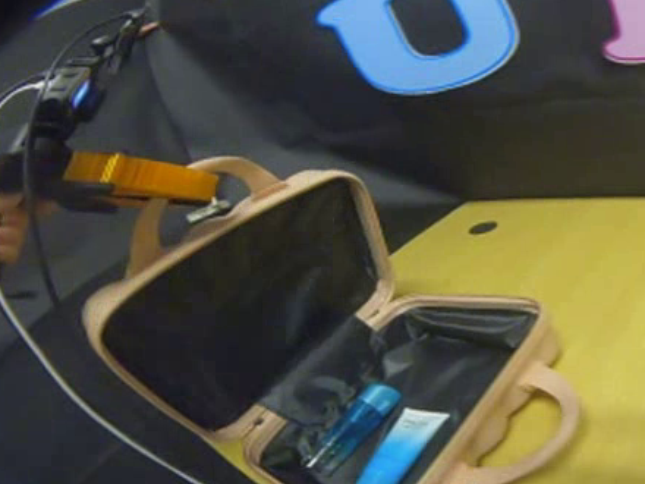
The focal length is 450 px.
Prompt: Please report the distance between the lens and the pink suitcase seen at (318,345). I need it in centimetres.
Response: 52

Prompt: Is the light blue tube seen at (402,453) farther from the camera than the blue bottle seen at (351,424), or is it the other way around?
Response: blue bottle

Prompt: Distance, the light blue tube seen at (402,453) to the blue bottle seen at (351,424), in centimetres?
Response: 8

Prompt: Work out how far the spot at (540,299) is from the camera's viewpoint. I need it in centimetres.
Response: 50

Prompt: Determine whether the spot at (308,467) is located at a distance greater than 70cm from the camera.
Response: no

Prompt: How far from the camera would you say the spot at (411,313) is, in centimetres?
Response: 53

